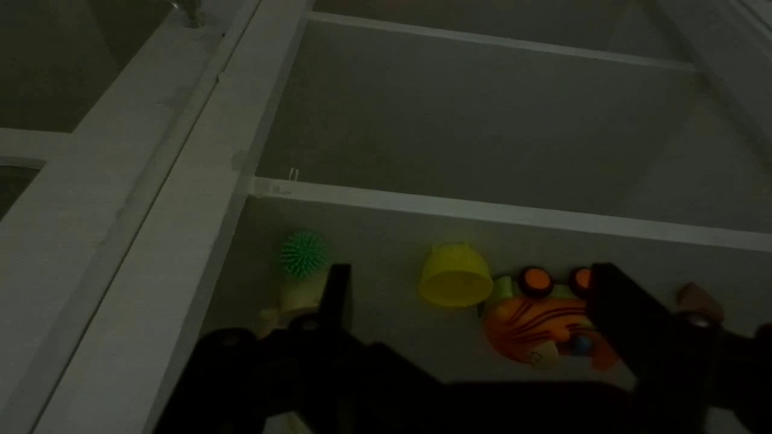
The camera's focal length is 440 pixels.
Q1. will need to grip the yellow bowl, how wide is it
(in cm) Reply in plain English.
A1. To fit around the yellow bowl, the fingers should spread 5.5 cm.

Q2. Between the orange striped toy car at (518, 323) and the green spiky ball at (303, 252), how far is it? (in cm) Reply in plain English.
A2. As the crow flies, the green spiky ball to the orange striped toy car is 18.6 cm.

